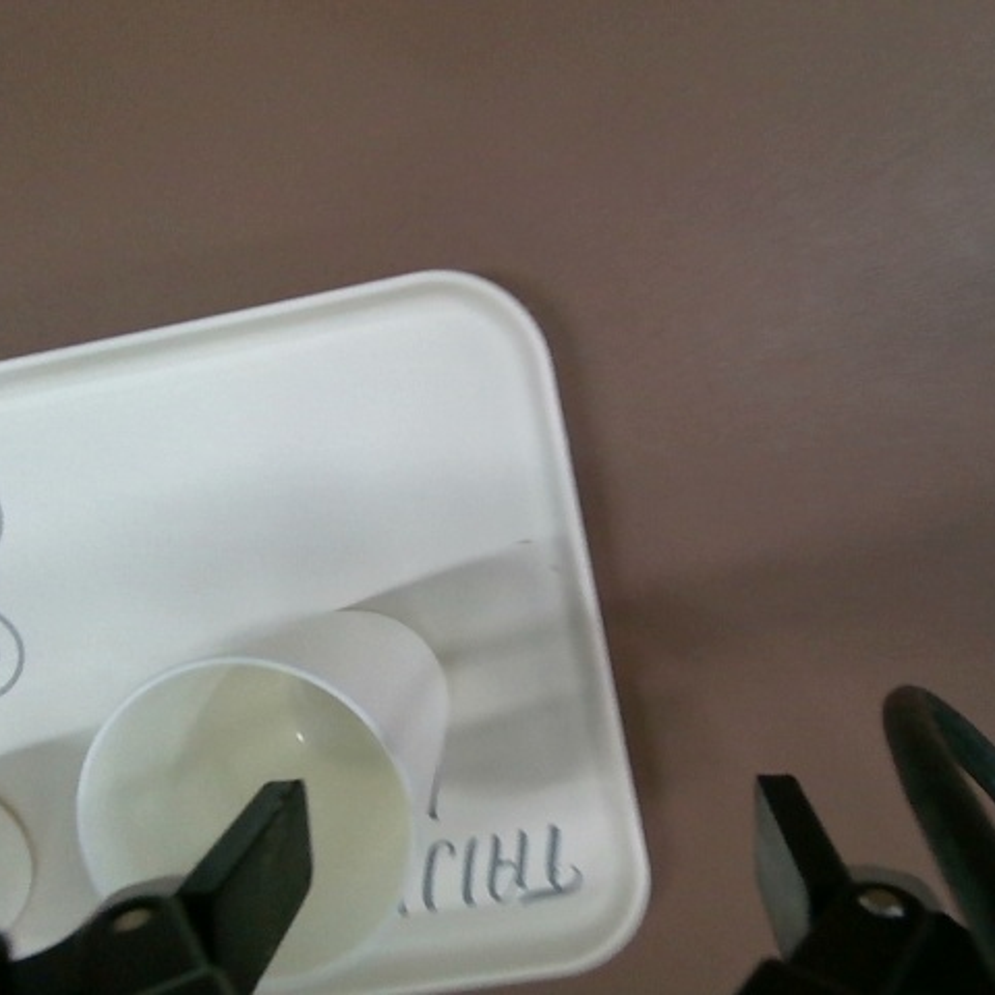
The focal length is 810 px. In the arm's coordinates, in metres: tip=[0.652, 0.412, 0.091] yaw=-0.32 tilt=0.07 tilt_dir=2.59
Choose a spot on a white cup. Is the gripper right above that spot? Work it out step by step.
White cup: pixel (160, 765)
Going straight down, the gripper lands at: (566, 663)
Error right in the image ≈ -0.097 m
Error up in the image ≈ -0.010 m
Image right, in the arm's axes = (cos(yaw), sin(yaw)) = (cos(-0.32), sin(-0.32)) = (0.949, -0.315)
Image up, in the arm's axes = (-sin(yaw), cos(yaw)) = (0.315, 0.949)
Move = error right × image right + error up × image up = -0.097 × (0.949, -0.315) + (-0.010) × (0.315, 0.949) = (-0.095, 0.021) m
New position = tip + move = (0.652, 0.412) + (-0.095, 0.021) = (0.557, 0.433) m
Length of the move = √((-0.095)² + 0.021²) = 0.097 m
Lined up (within 0.02 m)? 0.097 ≥ 0.02, so no
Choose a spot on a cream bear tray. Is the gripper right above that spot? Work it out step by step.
Cream bear tray: pixel (137, 502)
Going straight down, the gripper lands at: (566, 663)
Error right in the image ≈ -0.134 m
Error up in the image ≈ 0.051 m
Image right, in the arm's axes = (cos(yaw), sin(yaw)) = (cos(-0.32), sin(-0.32)) = (0.949, -0.315)
Image up, in the arm's axes = (-sin(yaw), cos(yaw)) = (0.315, 0.949)
Move = error right × image right + error up × image up = -0.134 × (0.949, -0.315) + 0.051 × (0.315, 0.949) = (-0.111, 0.091) m
New position = tip + move = (0.652, 0.412) + (-0.111, 0.091) = (0.541, 0.503) m
Length of the move = √((-0.111)² + 0.091²) = 0.144 m
Lined up (within 0.02 m)? 0.144 ≥ 0.02, so no
